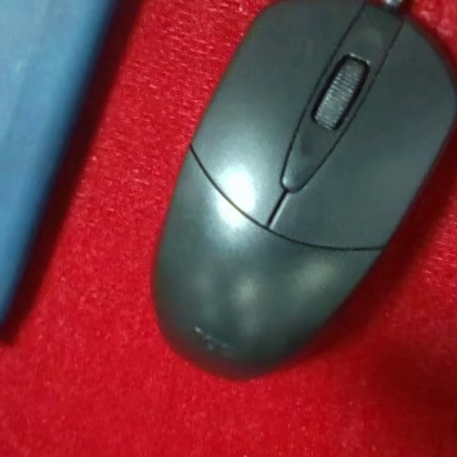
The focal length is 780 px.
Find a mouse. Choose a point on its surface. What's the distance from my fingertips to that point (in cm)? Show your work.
Where the fingertips would meet: pixel (221, 443), depth ≈ 12.0 cm
Mouse: pixel (326, 125), depth ≈ 18.9 cm
Forward = object depth − fingertip depth = 18.9 − 12.0 = 6.9 cm
Right of the fingertips ≈ 2.7 cm
Down from the fingertips ≈ -5.9 cm
Straight-line distance = √(forward² + right² + down²) = √(6.9² + 2.7² + (-5.9)²) = 9.5 cm
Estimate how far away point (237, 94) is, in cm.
19.3
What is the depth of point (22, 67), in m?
0.215
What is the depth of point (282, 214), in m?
0.190
